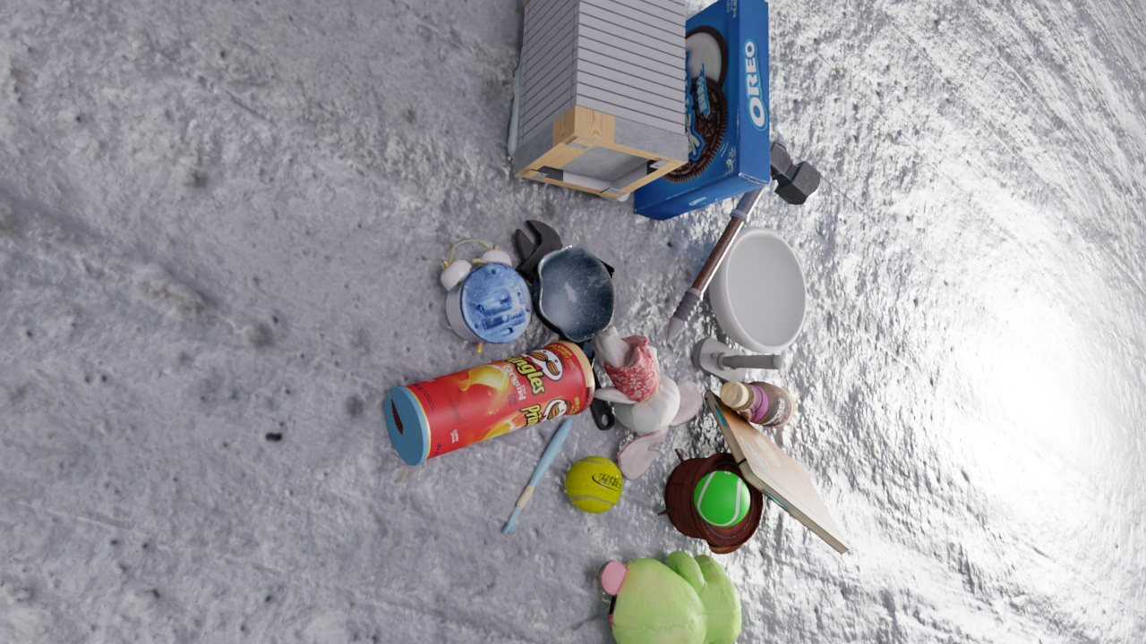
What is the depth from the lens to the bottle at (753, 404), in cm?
110.3
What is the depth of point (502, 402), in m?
0.831
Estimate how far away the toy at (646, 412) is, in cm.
98.7
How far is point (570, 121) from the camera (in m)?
1.006
